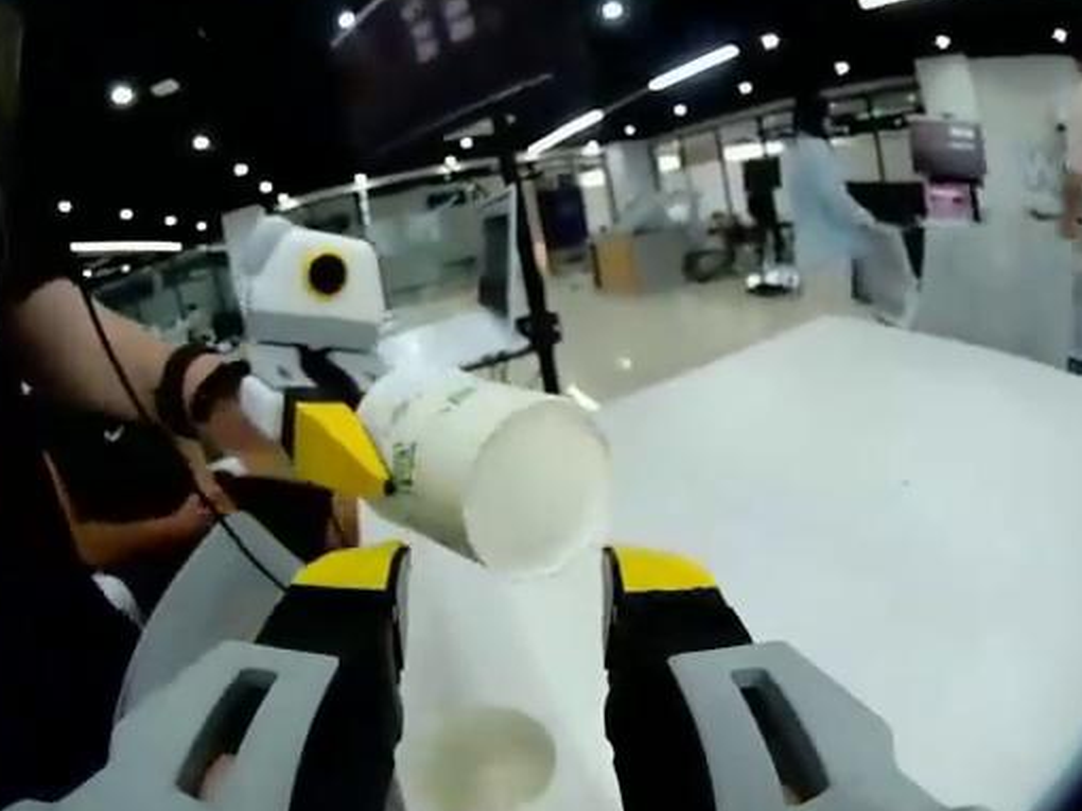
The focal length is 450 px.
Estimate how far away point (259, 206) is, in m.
5.71
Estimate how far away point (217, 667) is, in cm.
4.6
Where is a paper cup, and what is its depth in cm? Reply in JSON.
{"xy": [499, 470], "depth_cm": 11.6}
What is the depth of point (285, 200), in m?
5.57
